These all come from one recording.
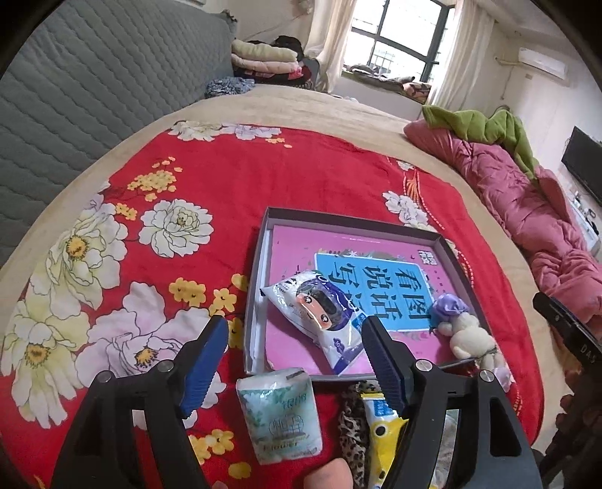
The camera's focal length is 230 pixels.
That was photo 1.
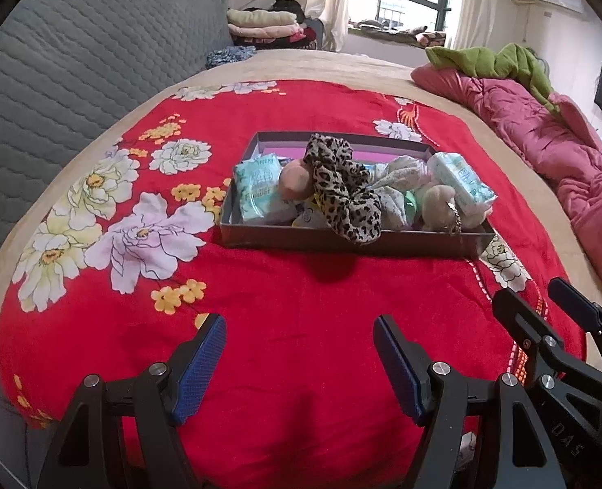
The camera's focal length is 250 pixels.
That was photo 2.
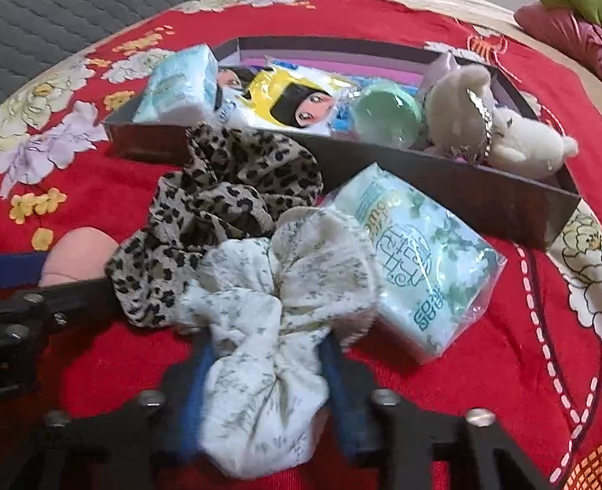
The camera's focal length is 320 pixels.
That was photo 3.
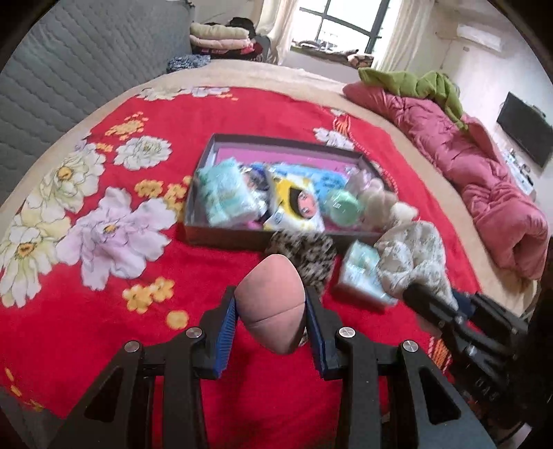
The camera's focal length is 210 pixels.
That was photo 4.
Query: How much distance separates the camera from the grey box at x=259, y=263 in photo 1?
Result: 10.5 in
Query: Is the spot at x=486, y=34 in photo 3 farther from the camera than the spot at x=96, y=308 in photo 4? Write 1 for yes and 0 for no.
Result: 1
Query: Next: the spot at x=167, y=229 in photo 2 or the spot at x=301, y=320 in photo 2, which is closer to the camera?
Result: the spot at x=301, y=320 in photo 2
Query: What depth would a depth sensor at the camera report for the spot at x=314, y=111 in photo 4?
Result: 21.2 in
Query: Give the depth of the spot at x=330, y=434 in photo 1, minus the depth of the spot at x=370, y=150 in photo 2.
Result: -9.2 in
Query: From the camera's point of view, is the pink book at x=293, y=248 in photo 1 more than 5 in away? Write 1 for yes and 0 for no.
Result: 1
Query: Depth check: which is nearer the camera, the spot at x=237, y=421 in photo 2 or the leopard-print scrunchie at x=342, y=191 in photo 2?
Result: the spot at x=237, y=421 in photo 2
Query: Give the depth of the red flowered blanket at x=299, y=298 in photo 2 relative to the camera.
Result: 8.4 in
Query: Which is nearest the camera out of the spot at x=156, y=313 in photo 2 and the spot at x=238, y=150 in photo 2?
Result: the spot at x=156, y=313 in photo 2
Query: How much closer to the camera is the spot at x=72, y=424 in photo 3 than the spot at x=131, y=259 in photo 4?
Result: 4.7 in
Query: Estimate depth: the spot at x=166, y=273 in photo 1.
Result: 9.1 in
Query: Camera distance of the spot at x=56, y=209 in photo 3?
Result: 6.6 in
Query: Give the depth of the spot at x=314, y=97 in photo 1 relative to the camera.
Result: 45.2 in
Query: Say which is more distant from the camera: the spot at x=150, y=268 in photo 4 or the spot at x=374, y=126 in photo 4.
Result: the spot at x=374, y=126 in photo 4
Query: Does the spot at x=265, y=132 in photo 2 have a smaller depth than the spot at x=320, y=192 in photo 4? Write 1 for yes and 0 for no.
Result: 0
